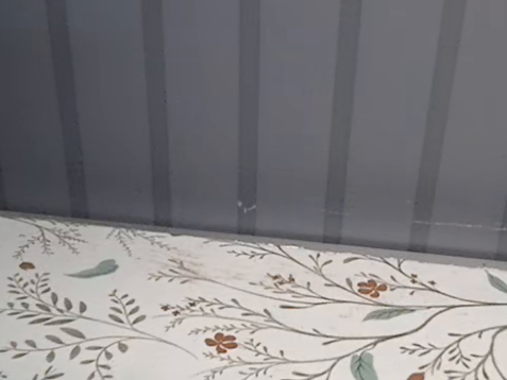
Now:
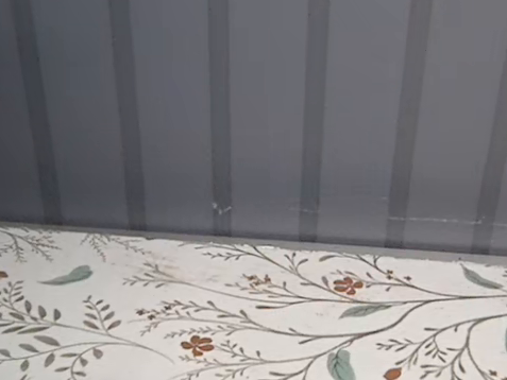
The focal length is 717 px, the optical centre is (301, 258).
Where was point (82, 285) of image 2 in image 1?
[108, 278]
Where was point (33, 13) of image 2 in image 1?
[66, 7]
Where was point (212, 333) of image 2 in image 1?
[235, 331]
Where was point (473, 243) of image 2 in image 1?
[498, 250]
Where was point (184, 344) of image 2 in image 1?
[208, 341]
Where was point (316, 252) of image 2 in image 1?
[340, 253]
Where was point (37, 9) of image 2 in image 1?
[71, 3]
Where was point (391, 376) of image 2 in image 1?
out of view
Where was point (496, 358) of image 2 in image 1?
out of view
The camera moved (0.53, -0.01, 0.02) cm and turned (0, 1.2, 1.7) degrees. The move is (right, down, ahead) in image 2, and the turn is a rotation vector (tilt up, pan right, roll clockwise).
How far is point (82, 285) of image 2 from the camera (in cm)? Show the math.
Match in image 1: (108, 278)
Lens distortion: small
Without the rotation = (108, 278) rotated by (0, -1.2, -1.7) degrees = (92, 284)
Disparity in x = 92 − 82 = 10 px
Pixels from centre = 92 − 301 = -209 px
Depth = (focal length × move right − pixels from centre × move ahead) / disparity = (717 × 0.53 − (-209) × 0.02) / 10 = (380.01 − (-4.18)) / 10 = 384.19 / 10 = 38.4 cm
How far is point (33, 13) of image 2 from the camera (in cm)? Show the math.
Match in image 1: (66, 7)
Lens distortion: small, but non-square pixels can throw off triangulation
Depth by eye ≈ 41.1 cm
